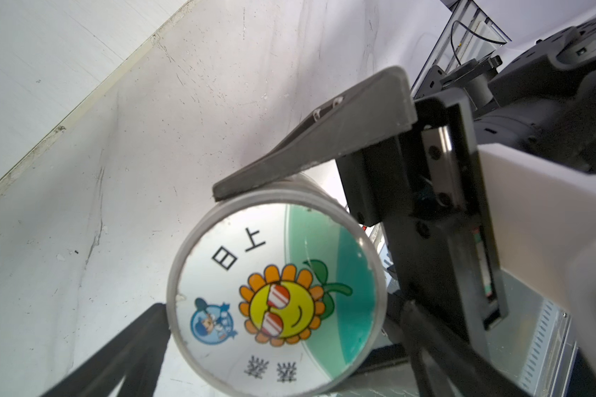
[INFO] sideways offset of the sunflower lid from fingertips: left 0.004 meters
